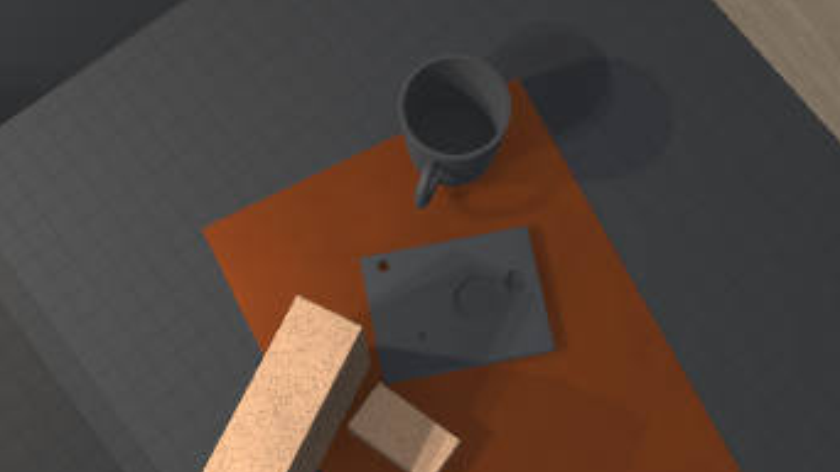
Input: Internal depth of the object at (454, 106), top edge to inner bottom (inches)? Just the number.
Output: 3.4
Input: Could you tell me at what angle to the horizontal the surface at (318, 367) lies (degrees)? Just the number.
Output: 0
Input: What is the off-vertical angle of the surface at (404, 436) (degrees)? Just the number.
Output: 90
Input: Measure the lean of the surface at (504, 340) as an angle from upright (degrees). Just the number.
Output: 90
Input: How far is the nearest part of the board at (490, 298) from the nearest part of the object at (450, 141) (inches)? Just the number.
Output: 1.3
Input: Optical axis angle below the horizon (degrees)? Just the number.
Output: 74
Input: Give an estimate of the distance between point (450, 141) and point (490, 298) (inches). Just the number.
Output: 5.9
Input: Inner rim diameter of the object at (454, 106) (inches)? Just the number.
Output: 3.4
